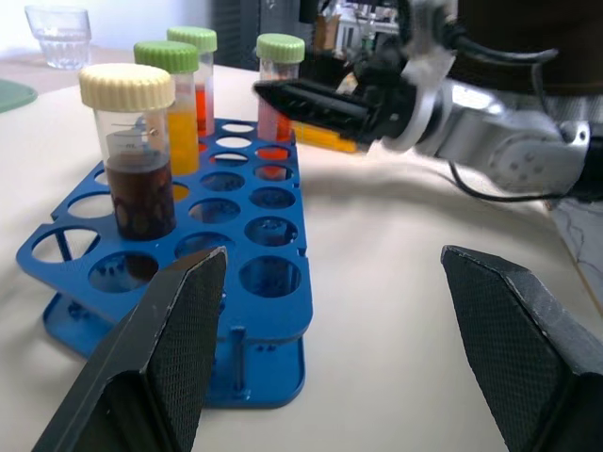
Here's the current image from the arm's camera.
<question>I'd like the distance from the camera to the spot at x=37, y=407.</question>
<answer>I'd say 15.0cm.</answer>
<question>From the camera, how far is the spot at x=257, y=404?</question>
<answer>Close to 15.8cm.</answer>
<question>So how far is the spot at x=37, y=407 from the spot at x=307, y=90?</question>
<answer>I'd say 22.8cm.</answer>
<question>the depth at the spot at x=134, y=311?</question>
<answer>The camera is 6.9cm from the spot at x=134, y=311.</answer>
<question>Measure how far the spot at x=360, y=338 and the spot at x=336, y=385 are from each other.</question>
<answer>That's roughly 3.2cm.</answer>
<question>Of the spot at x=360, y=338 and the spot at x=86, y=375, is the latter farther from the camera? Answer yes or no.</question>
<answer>No</answer>
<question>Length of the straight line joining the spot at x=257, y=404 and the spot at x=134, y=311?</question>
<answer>roughly 10.8cm</answer>
